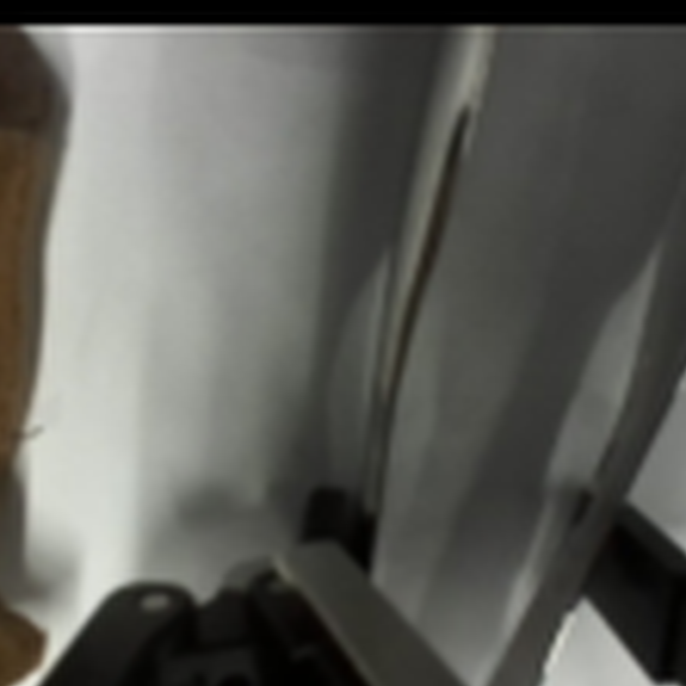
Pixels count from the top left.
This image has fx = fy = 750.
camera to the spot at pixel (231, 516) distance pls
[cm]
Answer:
15.6
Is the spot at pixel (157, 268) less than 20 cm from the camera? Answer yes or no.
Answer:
Yes.
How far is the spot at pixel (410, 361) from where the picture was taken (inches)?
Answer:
6.0
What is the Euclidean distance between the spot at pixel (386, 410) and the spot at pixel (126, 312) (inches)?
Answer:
2.2
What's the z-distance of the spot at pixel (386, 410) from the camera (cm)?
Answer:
15.2
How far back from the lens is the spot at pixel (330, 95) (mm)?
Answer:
142
